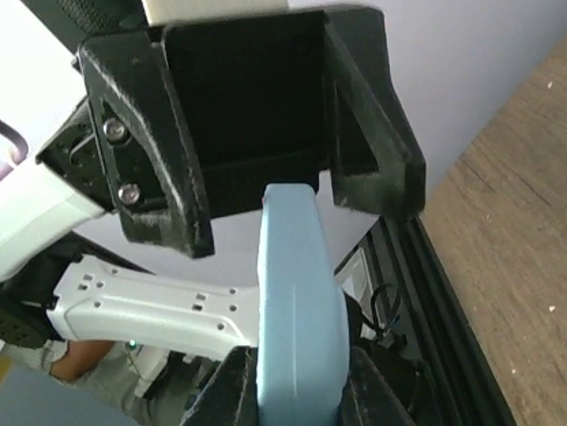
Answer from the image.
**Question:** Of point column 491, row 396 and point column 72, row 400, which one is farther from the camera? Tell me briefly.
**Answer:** Point column 72, row 400, I'd say.

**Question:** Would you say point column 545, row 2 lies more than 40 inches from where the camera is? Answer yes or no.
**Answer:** no

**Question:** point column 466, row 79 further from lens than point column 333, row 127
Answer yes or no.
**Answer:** yes

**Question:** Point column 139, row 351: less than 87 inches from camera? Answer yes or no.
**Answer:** yes

